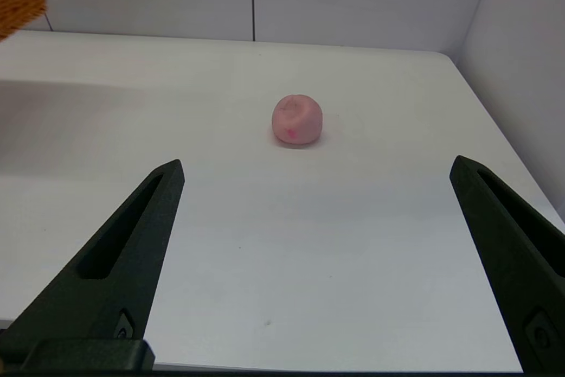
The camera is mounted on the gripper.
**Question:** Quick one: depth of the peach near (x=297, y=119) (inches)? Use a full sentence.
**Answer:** In this image, the depth of the peach near (x=297, y=119) is roughly 15.9 inches.

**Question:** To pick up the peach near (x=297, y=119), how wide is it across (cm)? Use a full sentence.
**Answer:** The width across the peach near (x=297, y=119) works out to 6.0 centimeters.

